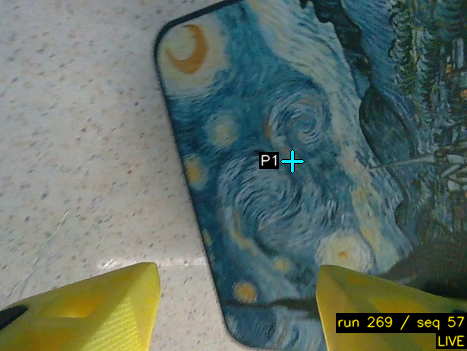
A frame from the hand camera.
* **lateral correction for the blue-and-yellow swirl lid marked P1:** right
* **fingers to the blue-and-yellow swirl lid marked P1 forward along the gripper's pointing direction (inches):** 2.1
